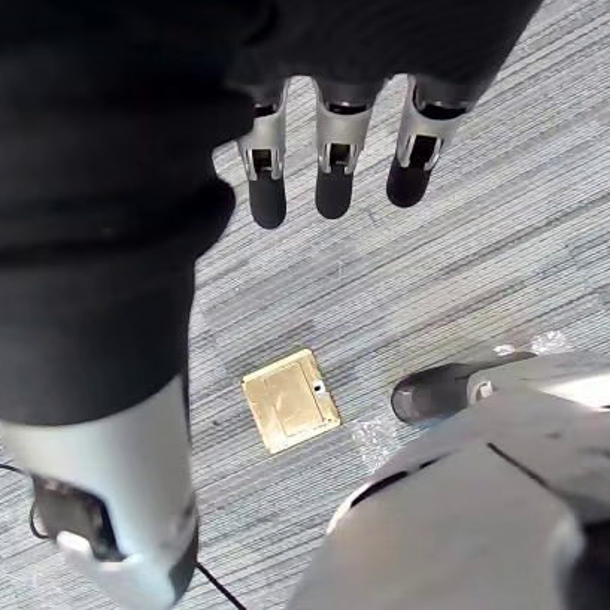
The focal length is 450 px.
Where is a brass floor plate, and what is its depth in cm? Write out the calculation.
Pixel: (293, 403)
Edge pixels: (273, 363), (306, 440)
Span in the image = sqrt((306 - 273)^2 + (440 - 363)^2) = 84 px
True span: about 11.5 cm
Distance from the camera = focal length * true span / span in the image = 450 * 11.5 / 84 = 61.6 cm
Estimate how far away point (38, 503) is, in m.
0.067
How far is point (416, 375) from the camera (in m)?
0.586
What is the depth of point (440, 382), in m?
0.554
